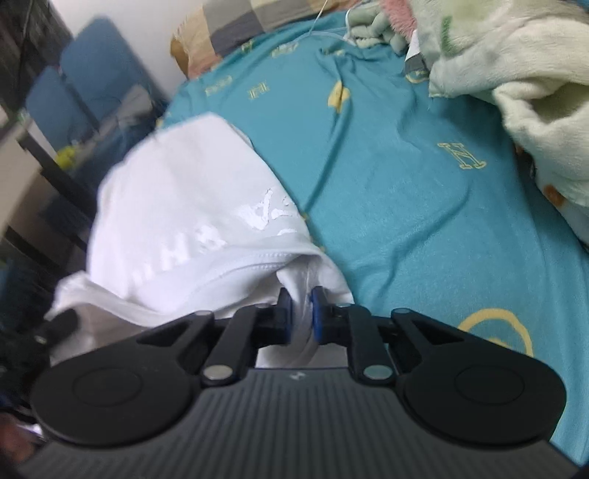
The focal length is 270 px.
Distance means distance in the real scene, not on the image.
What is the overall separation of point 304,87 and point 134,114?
778mm

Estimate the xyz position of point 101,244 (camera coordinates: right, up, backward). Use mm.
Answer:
(-304, -25, -341)

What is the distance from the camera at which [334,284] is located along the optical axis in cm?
14.3

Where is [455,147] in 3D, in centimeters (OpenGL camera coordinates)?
(16.9, 8.7, -25.3)

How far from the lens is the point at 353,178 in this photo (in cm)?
25.0

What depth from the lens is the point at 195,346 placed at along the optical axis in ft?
0.227

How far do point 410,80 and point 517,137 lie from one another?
29.6 centimetres

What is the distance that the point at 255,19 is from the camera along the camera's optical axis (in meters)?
0.658

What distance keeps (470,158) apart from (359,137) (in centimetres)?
12.4

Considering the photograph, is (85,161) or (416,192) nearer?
(416,192)

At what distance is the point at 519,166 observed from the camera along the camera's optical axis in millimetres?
199

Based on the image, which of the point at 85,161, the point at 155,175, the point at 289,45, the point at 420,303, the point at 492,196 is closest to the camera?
the point at 420,303

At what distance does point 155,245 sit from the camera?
25.3cm

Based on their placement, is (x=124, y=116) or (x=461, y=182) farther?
(x=124, y=116)

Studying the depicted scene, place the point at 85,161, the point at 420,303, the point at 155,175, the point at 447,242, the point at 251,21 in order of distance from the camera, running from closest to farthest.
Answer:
1. the point at 420,303
2. the point at 447,242
3. the point at 155,175
4. the point at 251,21
5. the point at 85,161

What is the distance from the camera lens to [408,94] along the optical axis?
31.8 cm

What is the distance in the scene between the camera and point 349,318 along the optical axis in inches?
3.46

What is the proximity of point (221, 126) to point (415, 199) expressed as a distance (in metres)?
0.258

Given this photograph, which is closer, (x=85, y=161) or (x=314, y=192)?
(x=314, y=192)

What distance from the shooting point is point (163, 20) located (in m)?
0.797

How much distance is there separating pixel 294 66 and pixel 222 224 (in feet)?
1.315

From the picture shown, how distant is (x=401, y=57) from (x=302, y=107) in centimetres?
23.5

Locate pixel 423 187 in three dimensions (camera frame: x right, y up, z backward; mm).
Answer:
(107, 36, -219)
